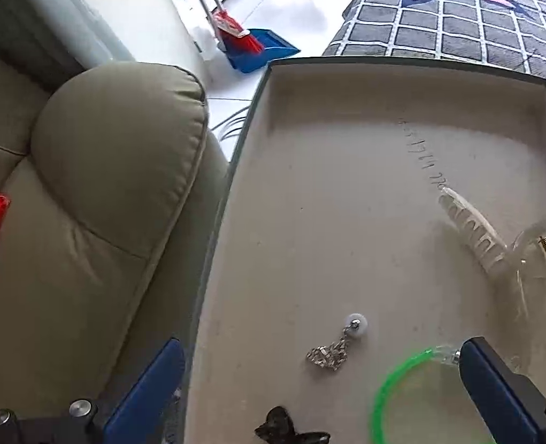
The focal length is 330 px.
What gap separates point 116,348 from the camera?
421 mm

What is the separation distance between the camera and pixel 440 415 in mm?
133

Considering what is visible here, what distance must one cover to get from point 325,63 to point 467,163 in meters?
0.121

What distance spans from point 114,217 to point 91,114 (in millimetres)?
185

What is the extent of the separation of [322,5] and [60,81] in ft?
3.682

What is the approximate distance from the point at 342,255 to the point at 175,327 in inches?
17.26

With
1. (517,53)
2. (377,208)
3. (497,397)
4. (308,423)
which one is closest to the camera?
(497,397)

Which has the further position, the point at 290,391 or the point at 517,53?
the point at 517,53

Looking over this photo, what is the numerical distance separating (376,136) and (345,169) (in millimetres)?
34

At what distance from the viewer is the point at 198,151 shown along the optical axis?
1.354 ft

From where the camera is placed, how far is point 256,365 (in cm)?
17.3

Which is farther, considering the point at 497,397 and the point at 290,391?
the point at 290,391

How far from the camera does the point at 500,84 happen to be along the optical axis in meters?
0.179

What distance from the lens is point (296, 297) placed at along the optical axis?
0.182 metres

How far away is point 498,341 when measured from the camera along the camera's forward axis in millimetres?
138

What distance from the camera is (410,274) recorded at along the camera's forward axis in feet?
0.554

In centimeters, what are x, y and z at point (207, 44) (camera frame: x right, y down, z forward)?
(-27.9, -69.8, 115.3)

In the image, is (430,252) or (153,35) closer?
(430,252)

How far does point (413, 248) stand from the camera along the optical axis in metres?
0.174

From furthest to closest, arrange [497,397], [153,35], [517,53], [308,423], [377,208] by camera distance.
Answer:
[153,35], [517,53], [377,208], [308,423], [497,397]

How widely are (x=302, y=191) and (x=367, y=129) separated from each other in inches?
2.51

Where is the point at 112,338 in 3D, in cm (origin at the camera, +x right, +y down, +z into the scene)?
(-23.1, 15.8, 40.6)

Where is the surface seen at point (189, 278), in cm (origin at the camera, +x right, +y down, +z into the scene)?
(-14.1, 9.3, 53.4)
